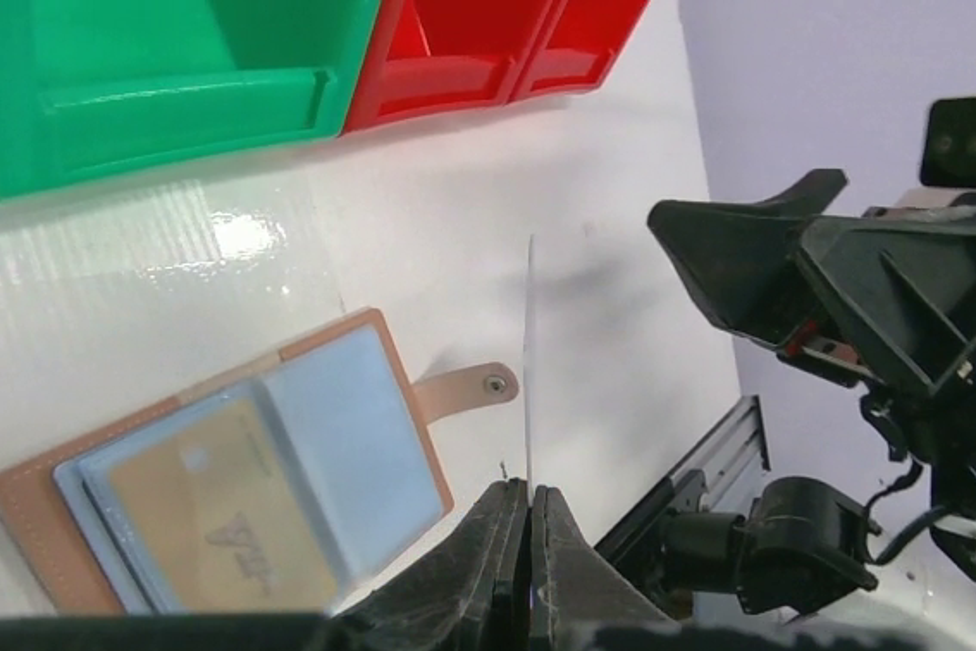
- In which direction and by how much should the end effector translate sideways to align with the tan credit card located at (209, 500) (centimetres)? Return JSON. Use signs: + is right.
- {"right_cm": -11.3}
